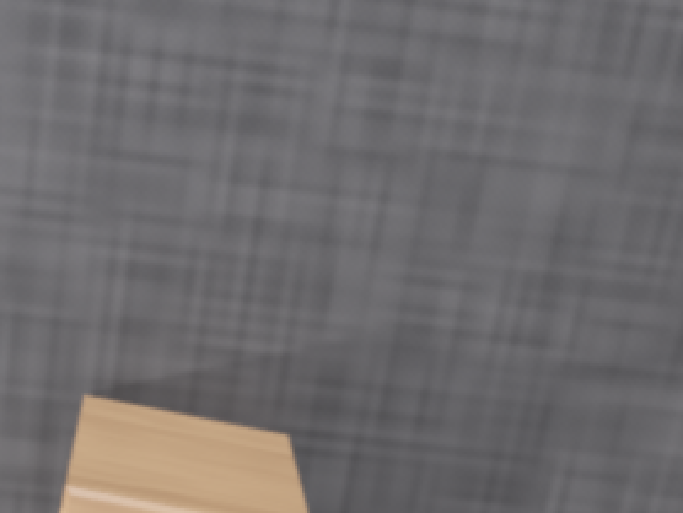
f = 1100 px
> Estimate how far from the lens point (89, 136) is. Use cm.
Approximately 22.8 cm.
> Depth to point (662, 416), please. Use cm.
Approximately 26.4 cm.
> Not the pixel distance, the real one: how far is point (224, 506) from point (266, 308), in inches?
Approximately 2.0 in.
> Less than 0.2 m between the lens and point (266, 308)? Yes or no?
No.
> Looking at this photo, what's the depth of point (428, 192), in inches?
Approximately 9.5 in.
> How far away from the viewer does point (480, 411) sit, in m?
Approximately 0.257 m.
